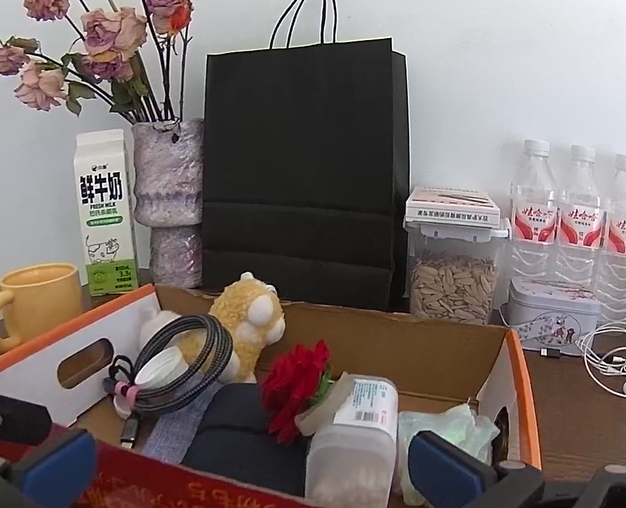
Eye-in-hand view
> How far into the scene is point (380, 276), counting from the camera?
Approx. 554 mm
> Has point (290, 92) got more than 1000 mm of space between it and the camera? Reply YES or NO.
NO
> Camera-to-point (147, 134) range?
Approx. 613 mm
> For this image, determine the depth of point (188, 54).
Approx. 702 mm
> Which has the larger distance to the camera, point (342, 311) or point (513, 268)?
Point (513, 268)
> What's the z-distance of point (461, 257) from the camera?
Approx. 522 mm
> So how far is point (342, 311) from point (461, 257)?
Approx. 199 mm
